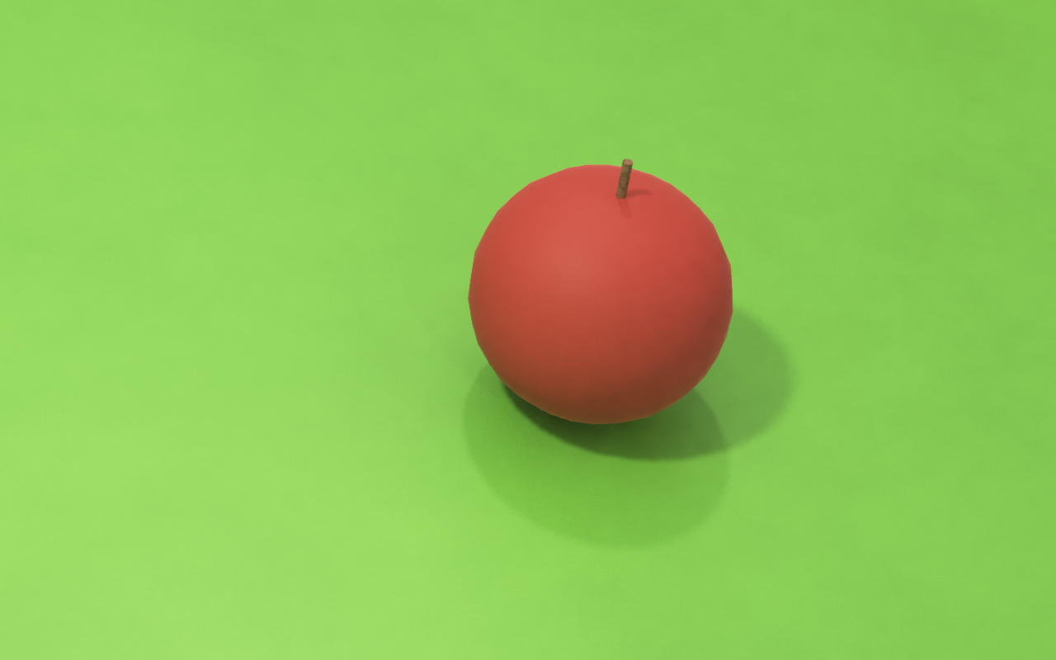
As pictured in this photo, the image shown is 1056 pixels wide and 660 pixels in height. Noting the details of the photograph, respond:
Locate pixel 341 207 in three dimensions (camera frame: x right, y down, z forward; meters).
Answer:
(-0.052, -0.034, 0.636)

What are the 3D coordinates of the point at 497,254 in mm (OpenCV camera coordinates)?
(-7, -18, 553)

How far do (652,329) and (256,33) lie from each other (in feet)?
0.703

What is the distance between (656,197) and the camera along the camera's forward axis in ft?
1.824

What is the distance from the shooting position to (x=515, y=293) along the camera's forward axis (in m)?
0.547

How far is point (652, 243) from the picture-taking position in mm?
544

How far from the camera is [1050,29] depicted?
2.533 feet

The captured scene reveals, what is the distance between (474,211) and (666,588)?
15.0 cm

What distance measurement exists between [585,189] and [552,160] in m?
0.116

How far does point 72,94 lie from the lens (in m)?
0.660

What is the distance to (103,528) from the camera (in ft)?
1.728

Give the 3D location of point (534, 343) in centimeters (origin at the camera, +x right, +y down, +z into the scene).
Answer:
(0.1, 0.3, 54.6)

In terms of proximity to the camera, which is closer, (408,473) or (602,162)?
(408,473)

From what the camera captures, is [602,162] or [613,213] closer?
[613,213]

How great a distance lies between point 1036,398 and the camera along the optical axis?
24.17 inches

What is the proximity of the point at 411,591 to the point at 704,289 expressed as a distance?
4.00 inches

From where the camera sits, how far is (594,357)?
543mm

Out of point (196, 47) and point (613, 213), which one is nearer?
point (613, 213)

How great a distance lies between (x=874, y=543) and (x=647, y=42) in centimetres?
22.7

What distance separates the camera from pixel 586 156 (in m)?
0.673

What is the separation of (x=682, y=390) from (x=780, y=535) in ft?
0.140
